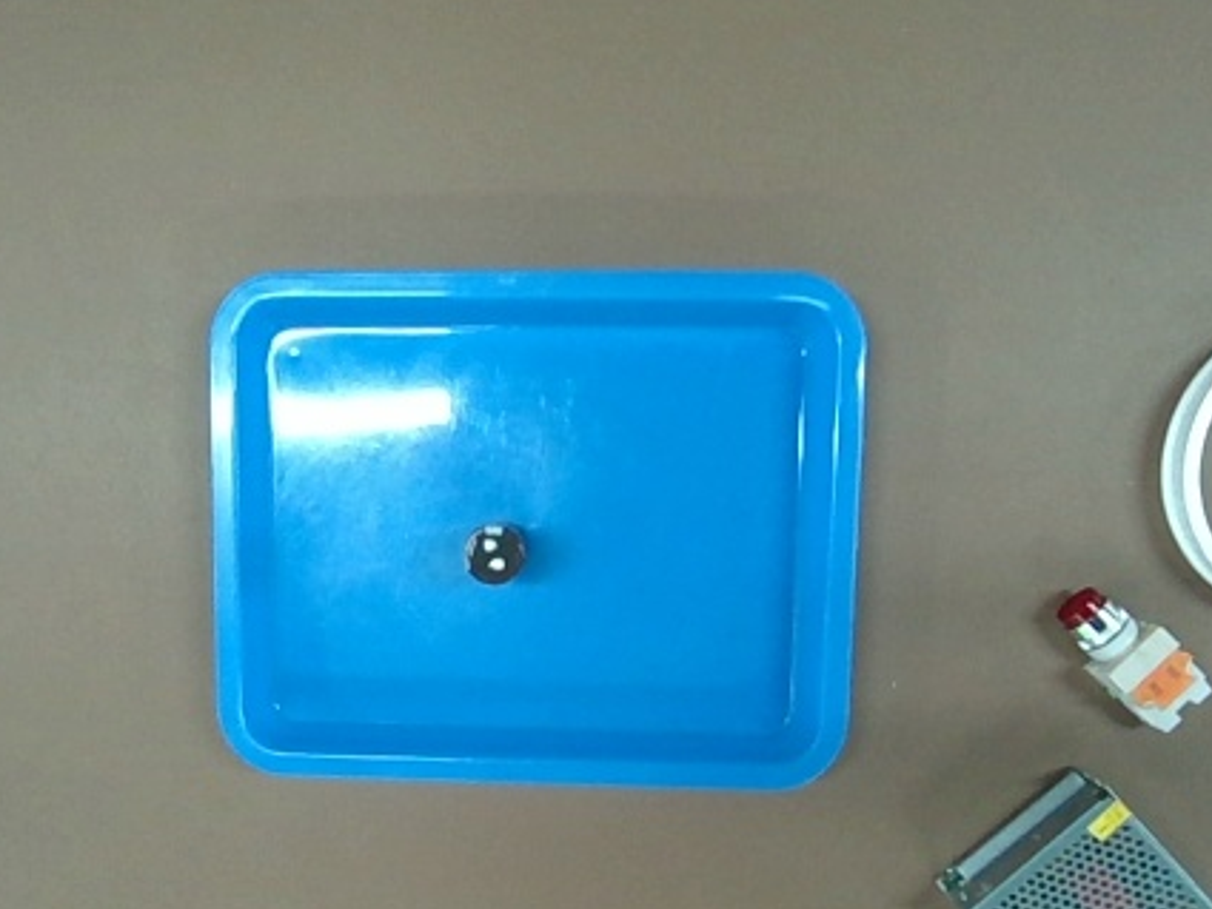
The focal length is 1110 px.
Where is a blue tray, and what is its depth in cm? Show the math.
Location: (657, 428)
Opposite edges: (215, 531), (856, 531)
Size in pixels = 856 - 215 = 641 px
Real size ≈ 33.2 cm
Distance from the camera = focal length * real size / size in pixels = 1110 * 33.2 / 641 = 57.5 cm
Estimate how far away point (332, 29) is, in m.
0.571
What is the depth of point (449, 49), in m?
0.569
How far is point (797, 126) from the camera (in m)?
0.565
